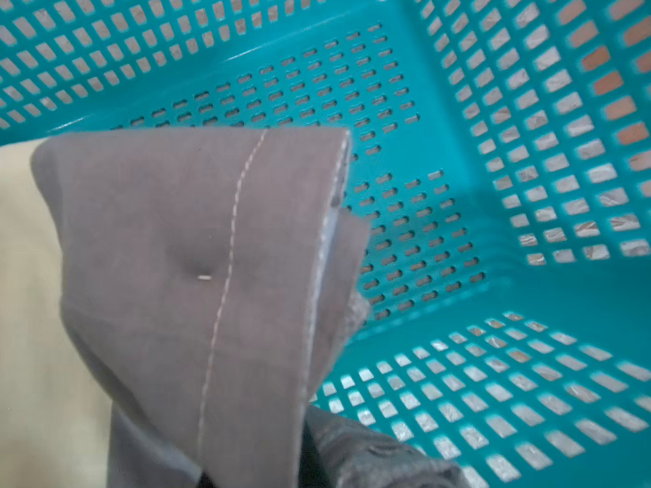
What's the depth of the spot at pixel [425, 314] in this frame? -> Approx. 228 mm.
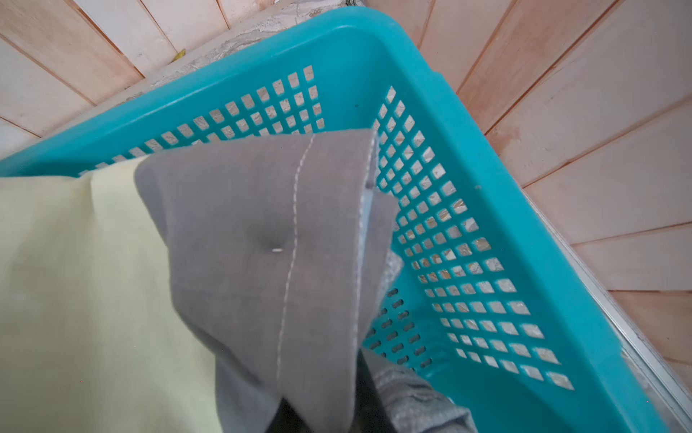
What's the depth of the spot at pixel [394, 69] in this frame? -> Approx. 137 mm.
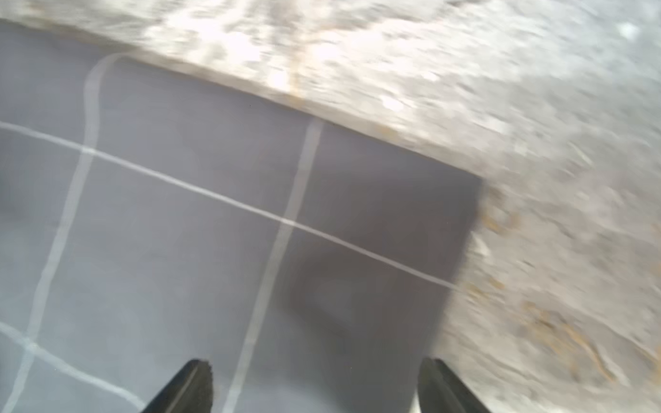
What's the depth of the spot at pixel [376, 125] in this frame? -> Approx. 143 mm.
